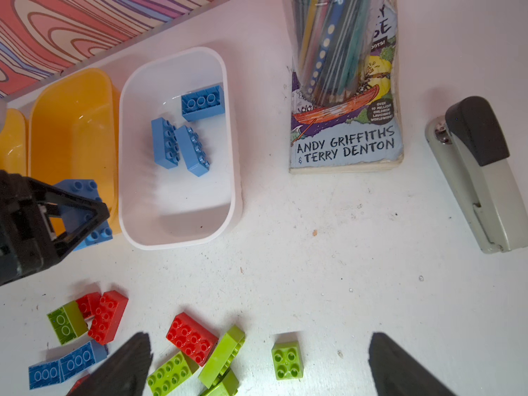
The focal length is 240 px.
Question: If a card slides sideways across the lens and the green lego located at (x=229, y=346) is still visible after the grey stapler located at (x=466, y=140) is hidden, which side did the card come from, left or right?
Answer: right

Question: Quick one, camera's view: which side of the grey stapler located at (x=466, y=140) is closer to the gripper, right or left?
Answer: left

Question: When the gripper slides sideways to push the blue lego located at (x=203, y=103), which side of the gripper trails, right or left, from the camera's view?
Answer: right

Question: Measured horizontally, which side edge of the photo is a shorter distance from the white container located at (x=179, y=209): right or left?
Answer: left

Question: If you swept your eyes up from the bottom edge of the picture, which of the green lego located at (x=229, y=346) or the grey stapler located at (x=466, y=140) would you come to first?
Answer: the green lego

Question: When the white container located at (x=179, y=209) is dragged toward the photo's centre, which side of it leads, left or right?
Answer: right

